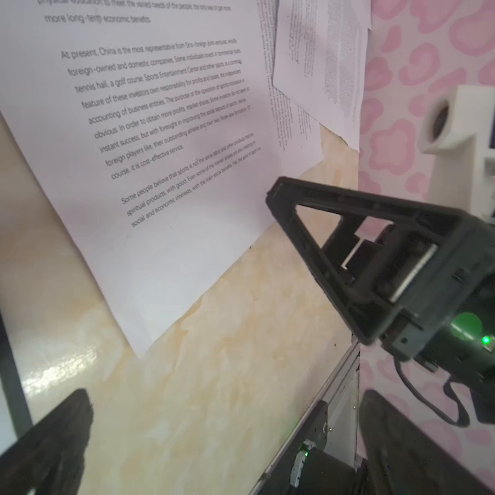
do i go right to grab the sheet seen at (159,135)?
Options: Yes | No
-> No
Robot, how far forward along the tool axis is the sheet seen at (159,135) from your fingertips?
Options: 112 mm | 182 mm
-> 112 mm
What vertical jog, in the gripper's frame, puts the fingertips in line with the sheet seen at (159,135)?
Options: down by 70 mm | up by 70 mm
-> up by 70 mm
